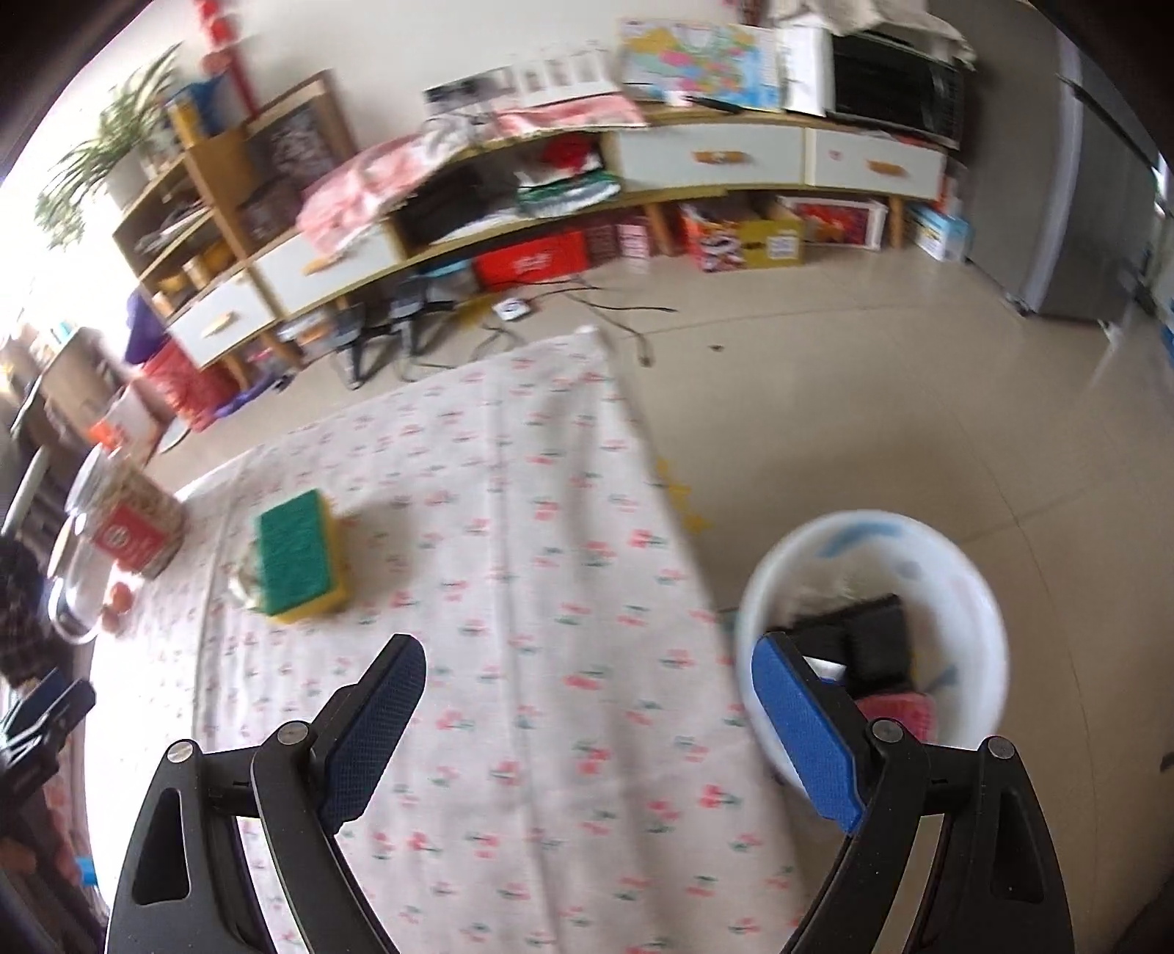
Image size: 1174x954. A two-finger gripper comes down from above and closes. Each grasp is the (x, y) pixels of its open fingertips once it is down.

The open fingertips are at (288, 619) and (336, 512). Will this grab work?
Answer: No

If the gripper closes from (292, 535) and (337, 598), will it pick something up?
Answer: No

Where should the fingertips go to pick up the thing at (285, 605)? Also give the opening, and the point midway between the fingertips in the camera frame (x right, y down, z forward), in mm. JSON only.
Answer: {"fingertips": [[277, 638], [362, 585]], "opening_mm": 85, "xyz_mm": [-184, 65, 261]}

